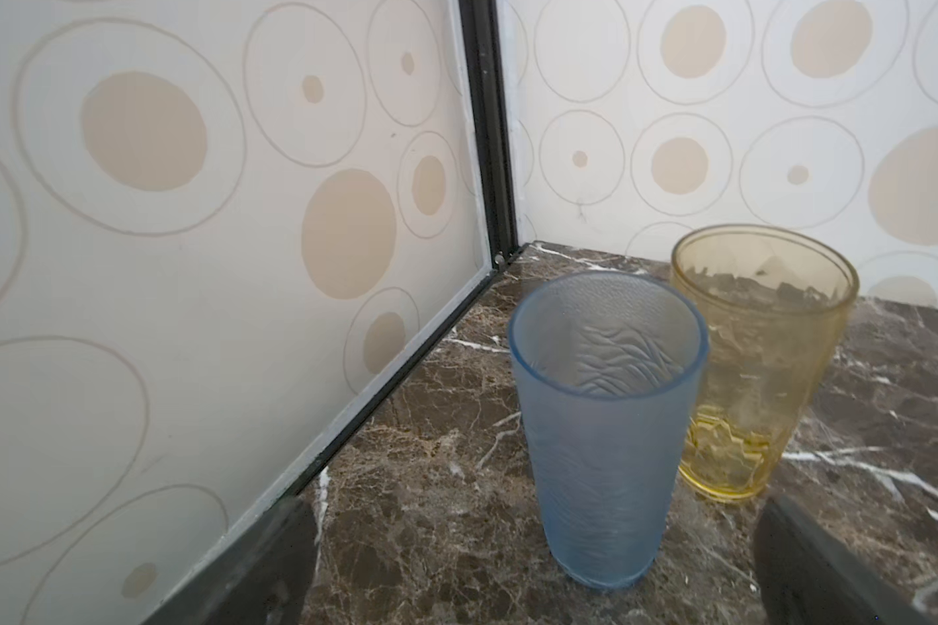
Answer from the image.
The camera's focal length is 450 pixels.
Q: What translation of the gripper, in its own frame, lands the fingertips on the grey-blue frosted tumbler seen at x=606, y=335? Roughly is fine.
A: Go 0.04 m right, 0.04 m down and 0.13 m forward.
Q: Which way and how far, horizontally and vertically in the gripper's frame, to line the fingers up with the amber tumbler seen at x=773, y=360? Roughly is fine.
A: The in-plane displacement from the gripper axis to the amber tumbler seen at x=773, y=360 amounts to 0.11 m right and 0.04 m down.
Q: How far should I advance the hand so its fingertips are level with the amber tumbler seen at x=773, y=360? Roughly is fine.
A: 0.11 m ahead.
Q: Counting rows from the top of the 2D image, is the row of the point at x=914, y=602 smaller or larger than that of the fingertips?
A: The row number is larger for the point at x=914, y=602.
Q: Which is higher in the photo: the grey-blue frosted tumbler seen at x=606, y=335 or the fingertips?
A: The grey-blue frosted tumbler seen at x=606, y=335 is higher in the photo.
